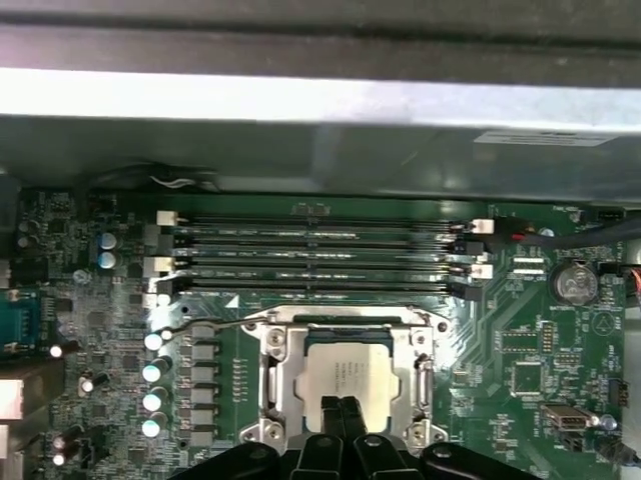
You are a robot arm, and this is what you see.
Let me know whether the cpu cover at (x=268, y=371) is farther from the camera than 100 millimetres. (yes/no) -> Yes.
From where the camera stands, is the point at (x=346, y=406) or the point at (x=26, y=441) closer? Answer in a sentence. -> When the point at (x=346, y=406) and the point at (x=26, y=441) are compared by distance to the camera, the closer is the point at (x=346, y=406).
How far from the camera would you say the green motherboard at (x=501, y=341) is? Answer in a sentence. -> The camera sees the green motherboard at (x=501, y=341) at a depth of 198 millimetres.
Depth of the point at (x=240, y=396) from the viewer? Answer in a sentence. -> The camera is separated from the point at (x=240, y=396) by 193 millimetres.
